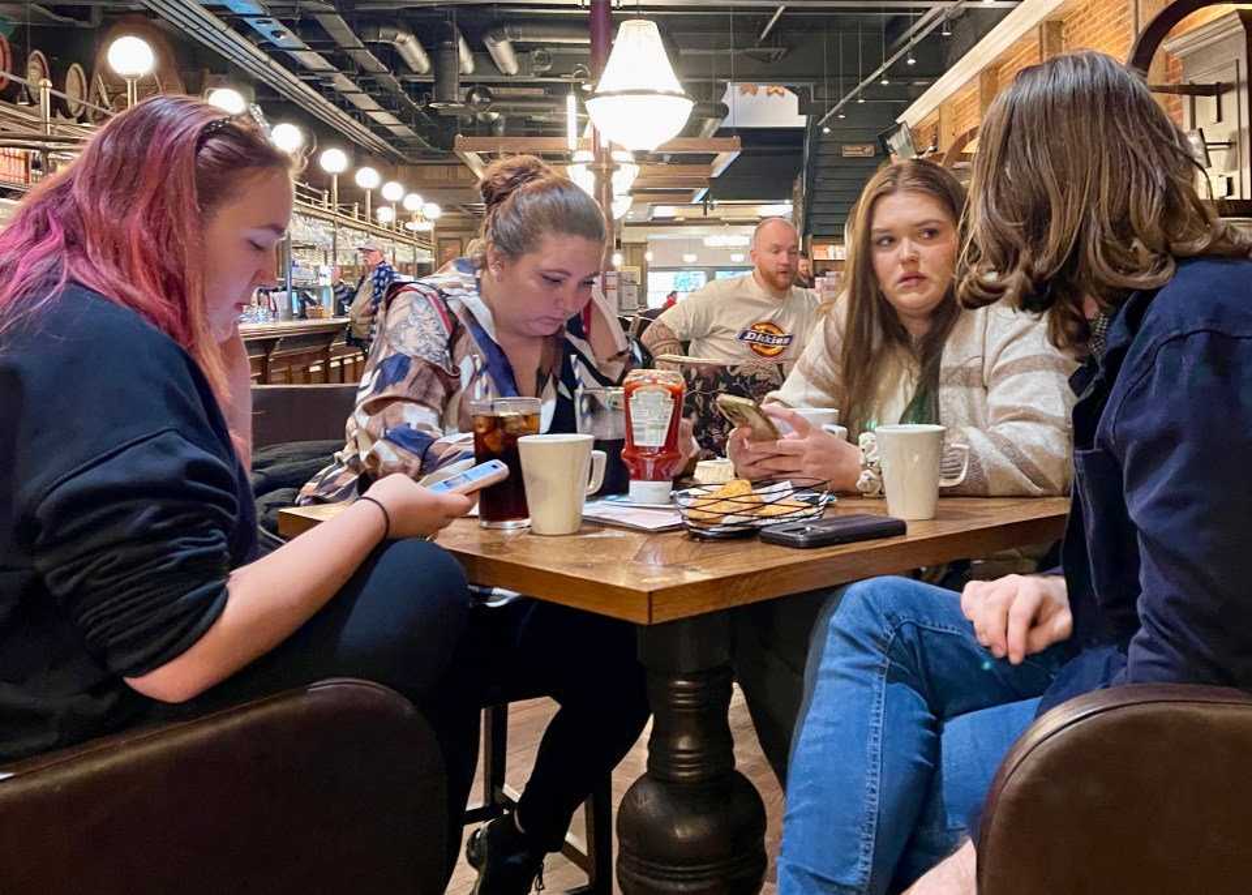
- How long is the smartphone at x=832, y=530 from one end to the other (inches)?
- ~6.3 in.
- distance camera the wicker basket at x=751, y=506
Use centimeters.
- ~200.3 cm.
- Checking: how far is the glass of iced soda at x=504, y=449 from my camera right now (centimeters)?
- ~201.3 cm.
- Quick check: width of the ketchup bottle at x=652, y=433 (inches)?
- ~2.5 in.
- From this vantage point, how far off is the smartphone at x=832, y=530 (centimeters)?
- ~188.1 cm.
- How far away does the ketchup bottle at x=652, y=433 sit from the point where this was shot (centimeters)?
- ~211.5 cm.
